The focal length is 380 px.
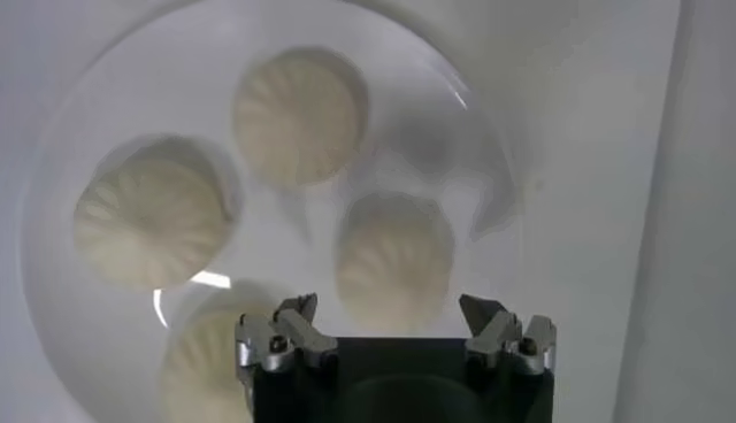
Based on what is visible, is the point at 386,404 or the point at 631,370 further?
the point at 631,370

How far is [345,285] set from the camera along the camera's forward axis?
270 millimetres

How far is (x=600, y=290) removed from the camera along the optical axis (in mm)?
309

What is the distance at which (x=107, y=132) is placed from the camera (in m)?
0.23

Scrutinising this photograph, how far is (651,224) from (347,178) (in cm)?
25.5

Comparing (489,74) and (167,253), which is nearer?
(167,253)

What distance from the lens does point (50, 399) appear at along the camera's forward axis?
0.24 m

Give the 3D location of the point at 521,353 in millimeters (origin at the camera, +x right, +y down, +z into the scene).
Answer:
(60, 55, 151)

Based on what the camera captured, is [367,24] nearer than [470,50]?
Yes

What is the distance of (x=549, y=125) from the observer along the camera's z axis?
293mm

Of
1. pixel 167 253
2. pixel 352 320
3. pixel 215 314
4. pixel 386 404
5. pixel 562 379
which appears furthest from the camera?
pixel 562 379

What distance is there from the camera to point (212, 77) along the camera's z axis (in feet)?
0.78

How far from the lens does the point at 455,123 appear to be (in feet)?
0.87

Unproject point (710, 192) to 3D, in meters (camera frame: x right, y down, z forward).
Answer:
(0.250, -0.017, 0.279)

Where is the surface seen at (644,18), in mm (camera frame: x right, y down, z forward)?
(217, -157, 301)

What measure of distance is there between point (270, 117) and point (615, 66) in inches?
10.66

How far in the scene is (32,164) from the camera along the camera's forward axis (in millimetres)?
237

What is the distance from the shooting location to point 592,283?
30.7 centimetres

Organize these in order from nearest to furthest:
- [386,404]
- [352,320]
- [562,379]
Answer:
[386,404]
[352,320]
[562,379]

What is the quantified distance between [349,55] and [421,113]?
0.06 m

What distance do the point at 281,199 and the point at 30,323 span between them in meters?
0.17

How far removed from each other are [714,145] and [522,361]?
0.853 ft

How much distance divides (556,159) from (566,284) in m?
0.10
